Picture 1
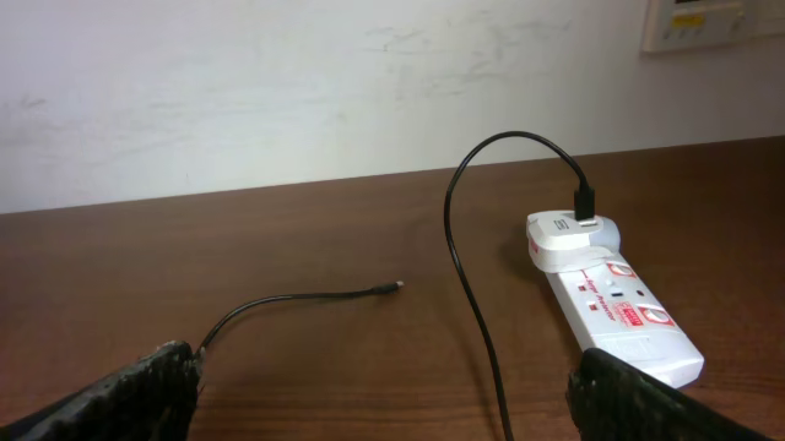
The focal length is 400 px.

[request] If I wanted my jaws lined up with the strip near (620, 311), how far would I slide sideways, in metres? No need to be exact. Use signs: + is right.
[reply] 0.17
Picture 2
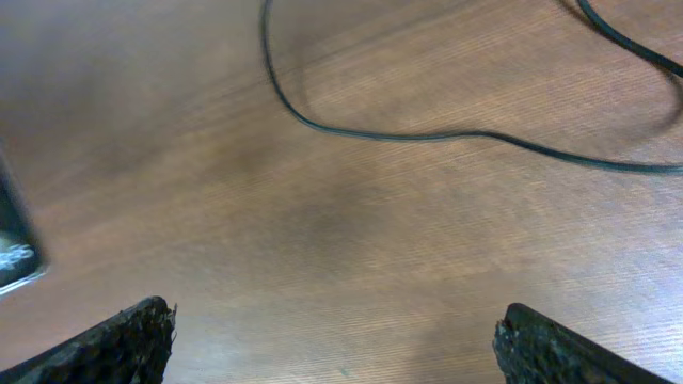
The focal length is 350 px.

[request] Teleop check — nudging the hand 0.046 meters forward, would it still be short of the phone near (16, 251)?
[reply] yep
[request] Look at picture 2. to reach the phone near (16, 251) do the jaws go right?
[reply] nope
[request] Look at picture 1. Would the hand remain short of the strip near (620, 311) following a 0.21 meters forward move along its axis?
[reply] nope
